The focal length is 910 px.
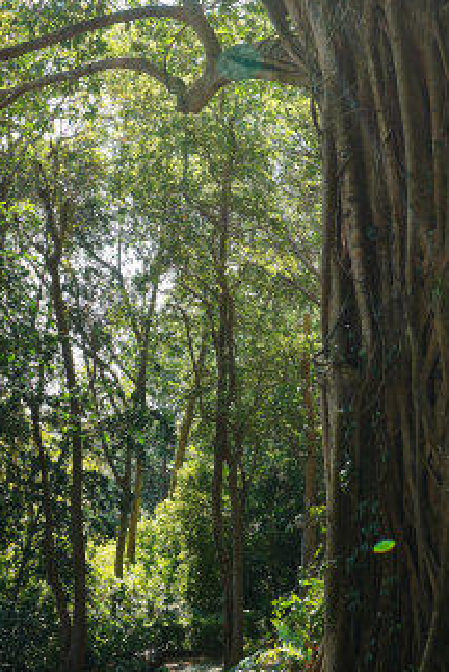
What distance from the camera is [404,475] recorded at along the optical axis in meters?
3.62

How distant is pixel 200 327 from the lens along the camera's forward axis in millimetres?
13921

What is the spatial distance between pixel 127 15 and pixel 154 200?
597 centimetres

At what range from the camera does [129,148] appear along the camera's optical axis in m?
11.3

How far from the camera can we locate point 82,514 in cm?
1024

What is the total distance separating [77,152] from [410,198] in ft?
26.4

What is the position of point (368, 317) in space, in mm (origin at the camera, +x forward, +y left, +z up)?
(3751, -601, 78)

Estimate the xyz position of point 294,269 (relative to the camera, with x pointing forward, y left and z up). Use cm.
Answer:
(1254, -97, 93)

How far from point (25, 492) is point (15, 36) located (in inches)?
170

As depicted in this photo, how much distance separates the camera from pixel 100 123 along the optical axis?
11710 mm

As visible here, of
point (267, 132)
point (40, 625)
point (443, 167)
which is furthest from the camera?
point (267, 132)

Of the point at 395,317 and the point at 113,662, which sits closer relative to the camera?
the point at 395,317

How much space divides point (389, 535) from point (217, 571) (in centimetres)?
1276

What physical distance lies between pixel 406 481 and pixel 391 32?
183 cm

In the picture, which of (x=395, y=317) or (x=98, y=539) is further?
(x=98, y=539)

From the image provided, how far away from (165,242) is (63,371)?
8.68 feet

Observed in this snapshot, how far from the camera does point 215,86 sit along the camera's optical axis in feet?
17.8

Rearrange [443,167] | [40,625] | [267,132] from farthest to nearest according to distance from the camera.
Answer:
[267,132]
[40,625]
[443,167]

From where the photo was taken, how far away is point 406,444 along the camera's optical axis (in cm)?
357

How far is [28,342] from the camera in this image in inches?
294

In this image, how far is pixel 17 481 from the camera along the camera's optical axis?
351 inches

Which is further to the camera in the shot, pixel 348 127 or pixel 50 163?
pixel 50 163

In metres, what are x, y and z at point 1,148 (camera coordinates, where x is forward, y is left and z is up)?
(9.90, 2.41, 2.03)
